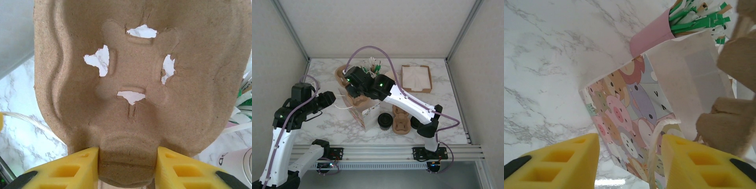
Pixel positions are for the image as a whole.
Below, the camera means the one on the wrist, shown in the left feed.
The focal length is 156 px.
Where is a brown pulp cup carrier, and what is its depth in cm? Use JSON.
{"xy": [134, 78], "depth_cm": 11.4}
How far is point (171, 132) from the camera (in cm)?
9.5
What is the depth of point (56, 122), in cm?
8.4
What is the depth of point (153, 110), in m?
0.107
